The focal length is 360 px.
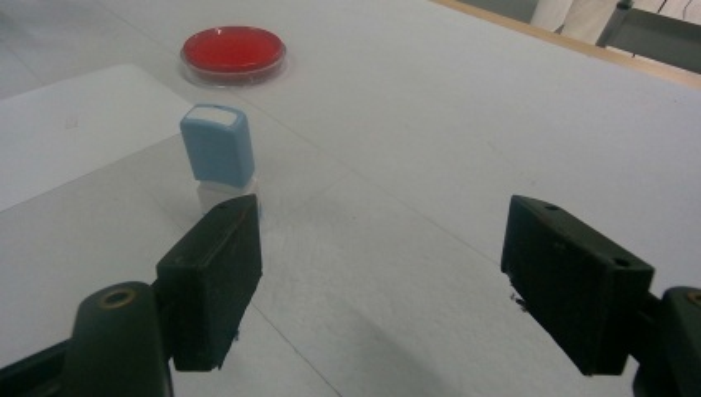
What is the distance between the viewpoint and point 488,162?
8.82 inches

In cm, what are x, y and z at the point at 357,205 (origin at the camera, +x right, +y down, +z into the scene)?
(0.4, 0.4, 19.1)

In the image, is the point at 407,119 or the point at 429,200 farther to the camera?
the point at 407,119

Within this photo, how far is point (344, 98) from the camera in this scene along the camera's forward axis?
10.48 inches

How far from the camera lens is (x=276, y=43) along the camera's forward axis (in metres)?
0.29

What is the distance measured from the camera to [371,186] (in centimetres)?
20.3

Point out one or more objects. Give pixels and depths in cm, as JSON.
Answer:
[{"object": "paper", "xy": [73, 134], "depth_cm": 21.5}, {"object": "stamp", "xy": [220, 149], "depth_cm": 13.9}, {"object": "worktop", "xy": [463, 116], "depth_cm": 25.9}, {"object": "red dish", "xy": [232, 50], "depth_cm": 28.0}]

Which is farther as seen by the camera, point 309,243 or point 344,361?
point 309,243

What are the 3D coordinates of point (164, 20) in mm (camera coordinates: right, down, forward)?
(-179, -171, 344)

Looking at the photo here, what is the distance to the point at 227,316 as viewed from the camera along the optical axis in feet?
0.24

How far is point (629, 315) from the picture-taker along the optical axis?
0.215ft

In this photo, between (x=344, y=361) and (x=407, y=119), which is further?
(x=407, y=119)

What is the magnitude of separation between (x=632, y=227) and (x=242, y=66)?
0.26 meters

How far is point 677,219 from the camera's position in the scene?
0.20 m

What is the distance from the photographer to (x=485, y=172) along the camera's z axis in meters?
0.22

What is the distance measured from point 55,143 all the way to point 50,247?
0.08 m

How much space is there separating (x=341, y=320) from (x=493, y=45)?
0.32 m
